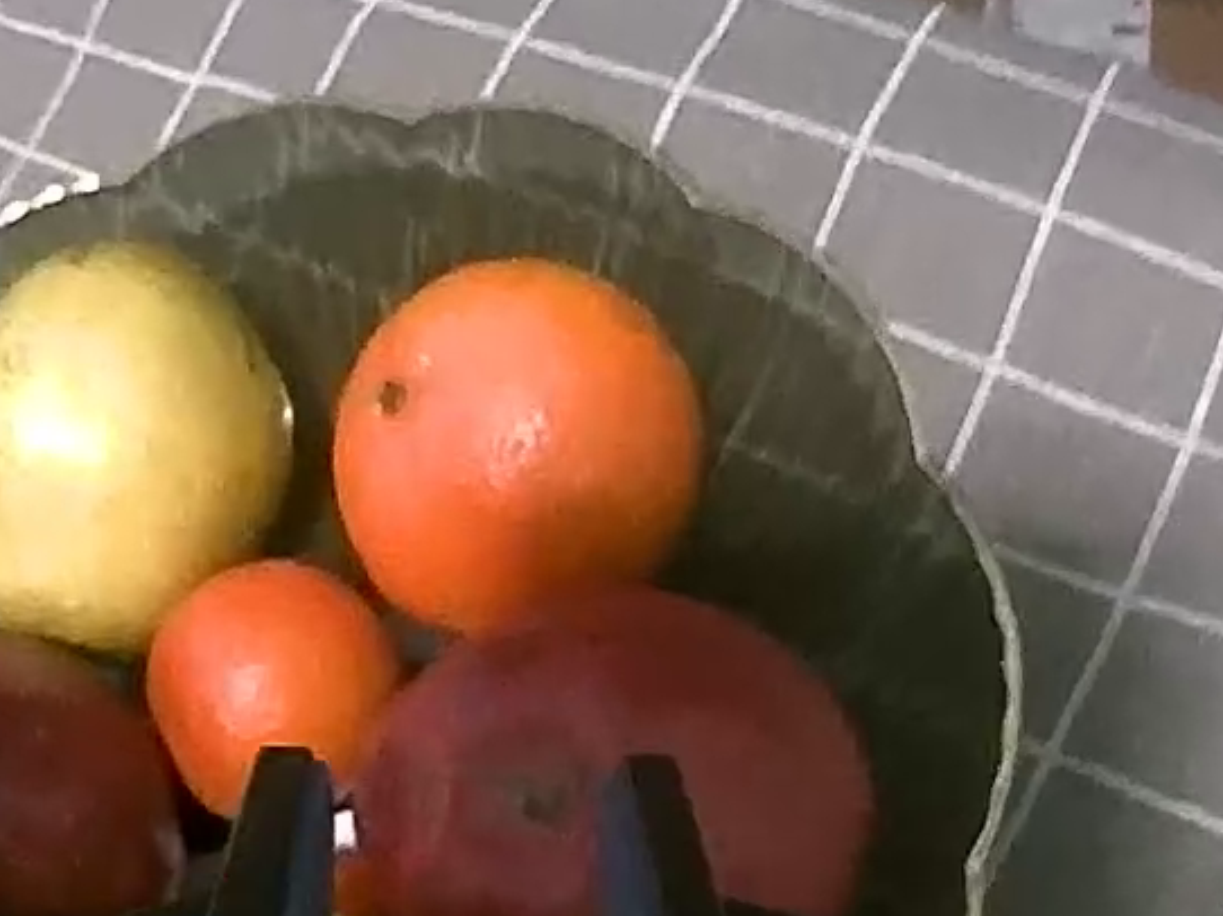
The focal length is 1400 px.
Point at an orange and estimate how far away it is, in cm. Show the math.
Position in the image: (517, 423)
Endpoints: (335, 492), (692, 378)
Size in pixels = sqrt((692 - 335)**2 + (492 - 378)**2) = 375 px
Physical size ~ 6.3 cm
Depth = focal length * physical size / size in pixels = 1400 * 6.3 / 375 = 23.5 cm
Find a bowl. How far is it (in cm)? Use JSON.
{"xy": [831, 533], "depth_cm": 22.8}
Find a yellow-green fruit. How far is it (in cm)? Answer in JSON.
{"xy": [104, 443], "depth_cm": 23.6}
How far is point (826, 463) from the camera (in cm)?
23.0
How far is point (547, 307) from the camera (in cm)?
22.3
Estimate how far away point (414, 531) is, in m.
0.226
